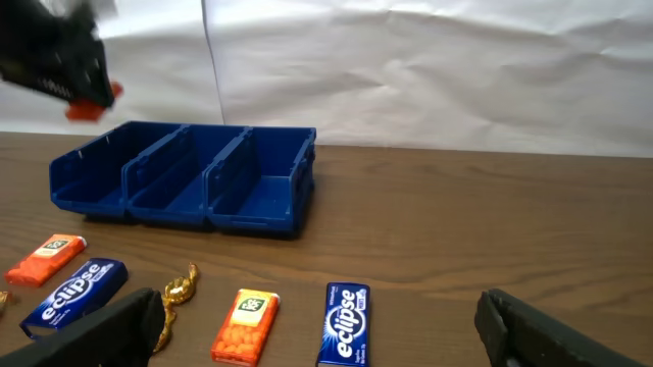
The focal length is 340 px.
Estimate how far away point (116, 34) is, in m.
0.579
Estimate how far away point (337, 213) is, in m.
0.437
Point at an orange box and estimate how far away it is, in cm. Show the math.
Location: (241, 337)
Opposite edges: (226, 320), (267, 335)
Span in the image = √((267 − 226)² + (335 − 320)²) = 44 px
Real span ≈ 3.7 cm
Depth = focal length × real span ÷ span in the image = 340 × 3.7 ÷ 44 = 28.6 cm
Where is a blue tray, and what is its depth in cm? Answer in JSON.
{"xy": [166, 173], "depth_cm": 44.3}
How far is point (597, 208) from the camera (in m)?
0.438
